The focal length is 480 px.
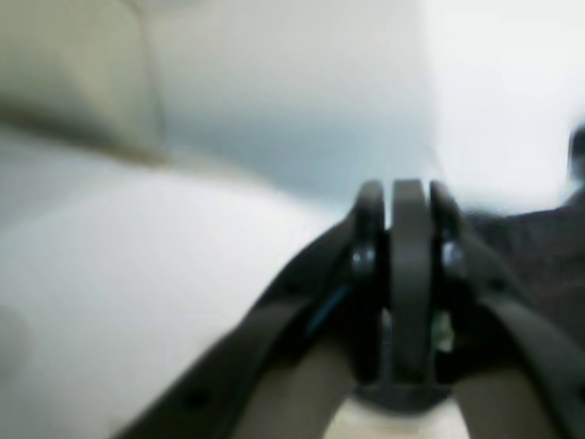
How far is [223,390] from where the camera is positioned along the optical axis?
66 millimetres

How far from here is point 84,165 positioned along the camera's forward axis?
355mm

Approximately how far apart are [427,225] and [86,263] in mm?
301

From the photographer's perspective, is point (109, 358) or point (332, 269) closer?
point (332, 269)

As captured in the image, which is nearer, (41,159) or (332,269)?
(332,269)

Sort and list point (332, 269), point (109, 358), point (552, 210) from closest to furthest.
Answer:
point (332, 269) → point (552, 210) → point (109, 358)

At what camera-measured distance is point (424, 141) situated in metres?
0.287

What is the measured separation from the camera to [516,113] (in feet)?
0.888

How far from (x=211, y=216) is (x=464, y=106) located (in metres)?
0.175

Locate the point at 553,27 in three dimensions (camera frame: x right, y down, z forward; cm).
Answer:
(15.6, -11.7, 26.6)

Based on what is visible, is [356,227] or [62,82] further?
[62,82]

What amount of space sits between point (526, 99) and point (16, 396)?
1.269 feet

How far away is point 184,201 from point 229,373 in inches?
10.69

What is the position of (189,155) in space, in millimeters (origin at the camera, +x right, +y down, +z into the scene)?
(-63, -41, 333)

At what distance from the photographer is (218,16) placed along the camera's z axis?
1.085 ft

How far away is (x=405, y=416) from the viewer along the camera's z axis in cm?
28.3

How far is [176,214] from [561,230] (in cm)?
23.9

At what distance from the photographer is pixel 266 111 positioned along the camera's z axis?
0.319m

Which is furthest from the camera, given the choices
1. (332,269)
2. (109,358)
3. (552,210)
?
(109,358)

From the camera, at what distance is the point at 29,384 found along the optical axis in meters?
0.361

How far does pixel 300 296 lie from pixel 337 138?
0.755 feet

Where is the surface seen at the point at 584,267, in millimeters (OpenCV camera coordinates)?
(161, 27, 238)

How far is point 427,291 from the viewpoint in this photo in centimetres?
9.4
